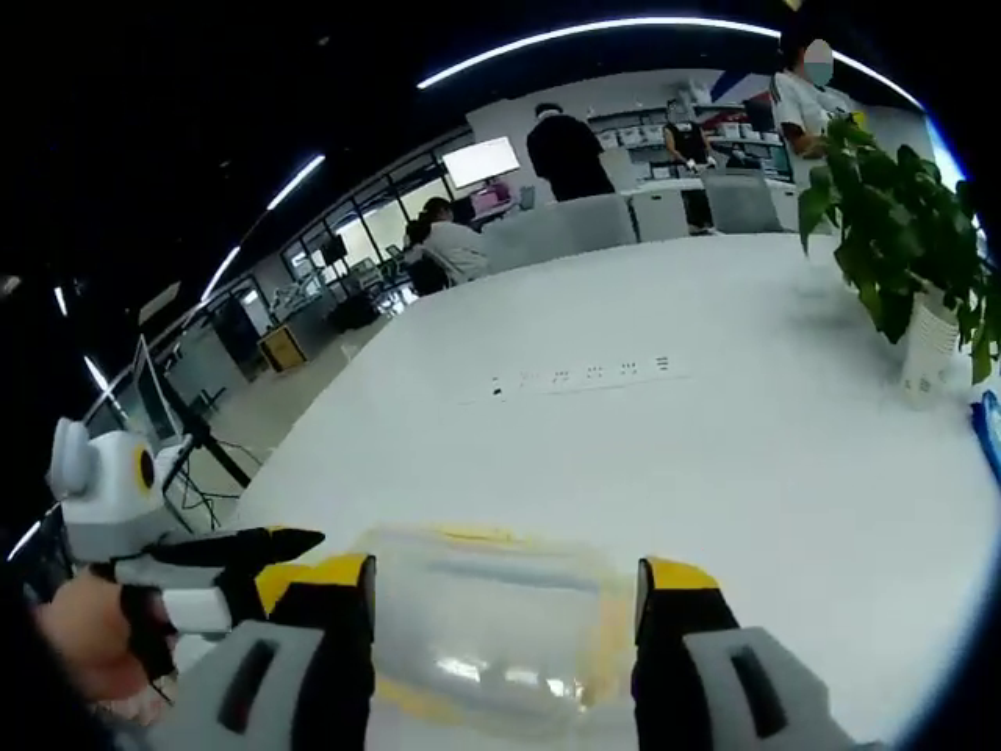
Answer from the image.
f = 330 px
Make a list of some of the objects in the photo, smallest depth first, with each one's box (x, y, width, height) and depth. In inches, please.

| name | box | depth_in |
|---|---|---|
| white power strip | [465, 355, 223, 46] | 14.4 |
| gray office chair | [547, 194, 90, 59] | 30.7 |
| gray office chair | [482, 205, 94, 69] | 34.3 |
| gray office chair | [701, 171, 83, 62] | 46.9 |
| gray office chair | [630, 189, 60, 54] | 76.9 |
| white display screen | [443, 136, 76, 52] | 85.9 |
| black monitor | [319, 233, 28, 33] | 150.2 |

